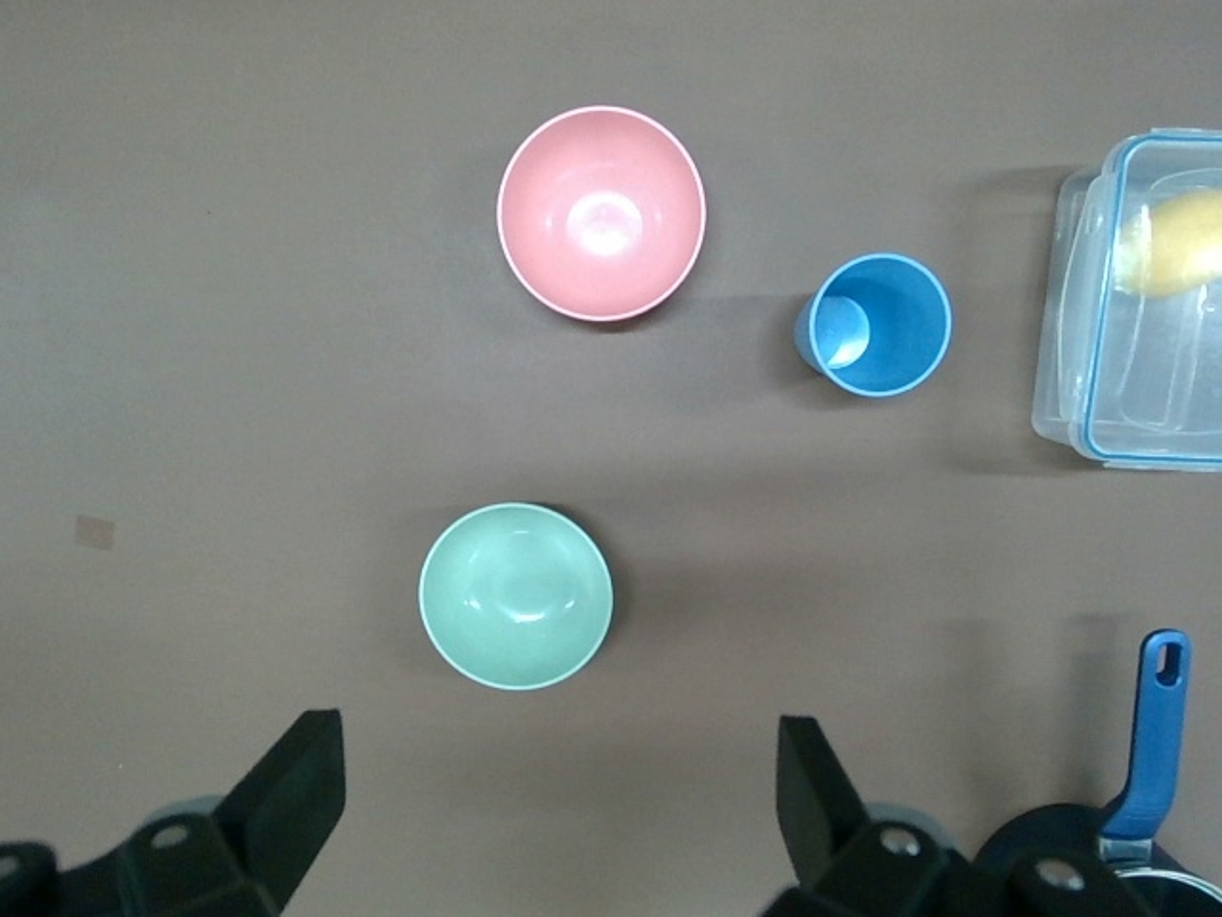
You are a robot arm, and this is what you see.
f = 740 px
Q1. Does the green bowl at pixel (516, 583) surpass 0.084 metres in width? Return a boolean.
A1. True

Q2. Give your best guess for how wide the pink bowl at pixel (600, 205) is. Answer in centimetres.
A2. Close to 13.7 centimetres.

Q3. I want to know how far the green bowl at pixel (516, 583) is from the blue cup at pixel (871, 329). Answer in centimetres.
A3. Just about 32.2 centimetres.

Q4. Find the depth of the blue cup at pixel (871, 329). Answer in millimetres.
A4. About 530 millimetres from the camera.

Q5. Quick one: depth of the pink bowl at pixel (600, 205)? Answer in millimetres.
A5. Estimated at 519 millimetres.

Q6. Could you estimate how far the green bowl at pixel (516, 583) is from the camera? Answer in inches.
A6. 22.2 inches, roughly.

